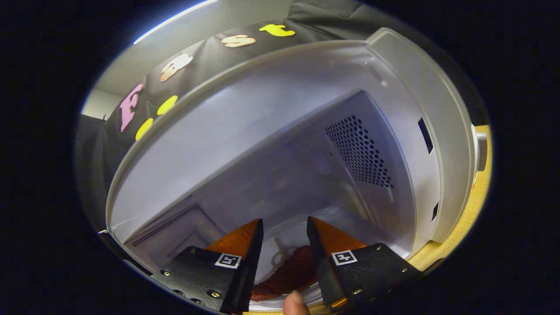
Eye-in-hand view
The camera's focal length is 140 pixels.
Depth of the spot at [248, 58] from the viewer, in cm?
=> 45.9 cm or so.
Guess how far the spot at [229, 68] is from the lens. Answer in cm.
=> Close to 44.9 cm.
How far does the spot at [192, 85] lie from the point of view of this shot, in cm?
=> 43.3 cm.
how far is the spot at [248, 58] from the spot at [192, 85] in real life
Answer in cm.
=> My estimate is 28.2 cm.
